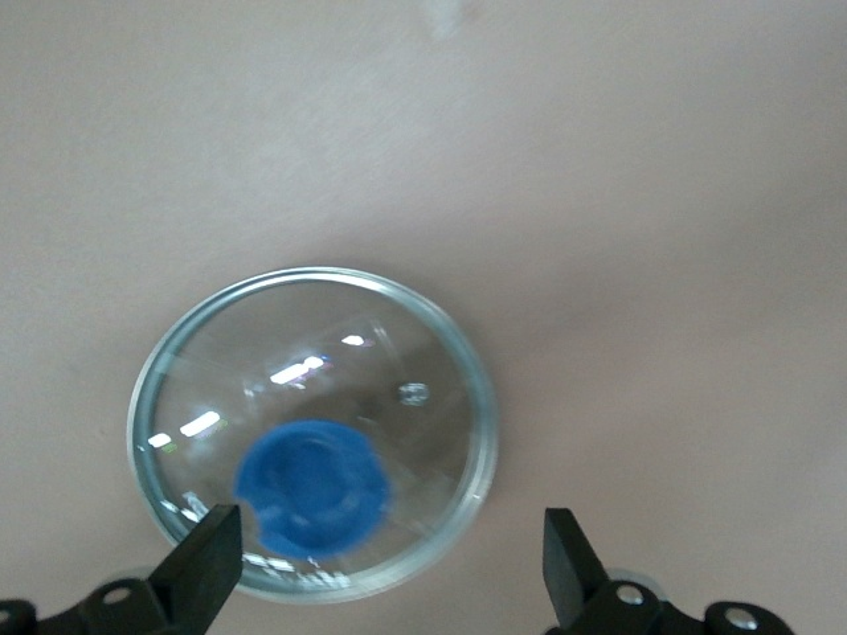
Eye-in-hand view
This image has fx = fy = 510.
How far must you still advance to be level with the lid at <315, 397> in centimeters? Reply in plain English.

For the fingertips to be even with the lid at <315, 397>, the arm must advance 8.2 cm.

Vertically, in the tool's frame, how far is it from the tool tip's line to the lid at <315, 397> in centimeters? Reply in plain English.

On the wrist cam picture, the lid at <315, 397> is away from where the fingers aim, vertically, by 2.0 cm up.

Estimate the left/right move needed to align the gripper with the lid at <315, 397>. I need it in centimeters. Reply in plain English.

Measured left/right from the fingertips, the lid at <315, 397> sits 4.3 cm to the left.

